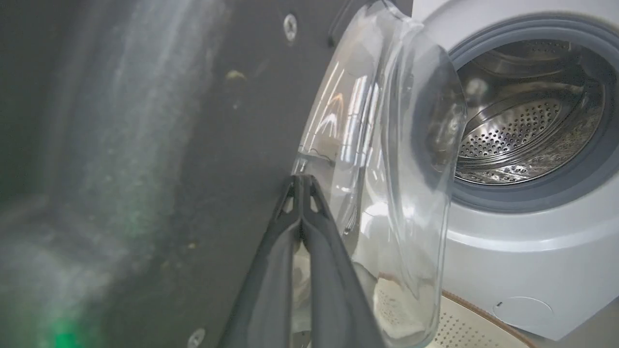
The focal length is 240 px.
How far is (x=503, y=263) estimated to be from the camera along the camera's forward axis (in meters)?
0.470

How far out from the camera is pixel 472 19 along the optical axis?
0.340m

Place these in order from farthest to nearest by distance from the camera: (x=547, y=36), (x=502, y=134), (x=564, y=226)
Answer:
(x=502, y=134) → (x=564, y=226) → (x=547, y=36)

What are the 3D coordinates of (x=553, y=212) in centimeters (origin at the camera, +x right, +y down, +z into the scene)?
(45.0, 8.2, 40.3)

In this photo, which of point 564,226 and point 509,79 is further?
point 509,79

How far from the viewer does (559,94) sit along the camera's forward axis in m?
0.546

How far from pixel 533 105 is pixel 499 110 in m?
0.077

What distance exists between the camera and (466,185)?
1.551 ft

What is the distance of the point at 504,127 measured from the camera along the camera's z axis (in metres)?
0.666

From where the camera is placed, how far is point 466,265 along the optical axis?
50.9 cm

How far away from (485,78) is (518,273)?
512 mm

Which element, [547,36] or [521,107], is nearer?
[547,36]

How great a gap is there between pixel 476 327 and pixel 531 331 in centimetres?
21.7

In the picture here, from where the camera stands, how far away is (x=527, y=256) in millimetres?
442

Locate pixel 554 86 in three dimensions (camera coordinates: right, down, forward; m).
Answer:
(0.614, -0.201, 0.543)

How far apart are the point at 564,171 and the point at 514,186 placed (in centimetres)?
8.1

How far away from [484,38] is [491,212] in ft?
1.051

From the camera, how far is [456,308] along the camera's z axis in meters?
0.466

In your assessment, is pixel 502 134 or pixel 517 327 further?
pixel 502 134

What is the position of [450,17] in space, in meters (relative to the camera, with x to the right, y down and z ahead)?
(0.220, -0.230, 0.348)

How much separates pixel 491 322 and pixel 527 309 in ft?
0.512

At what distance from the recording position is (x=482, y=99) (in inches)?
26.55

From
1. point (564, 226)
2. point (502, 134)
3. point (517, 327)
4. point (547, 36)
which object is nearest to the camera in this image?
point (547, 36)
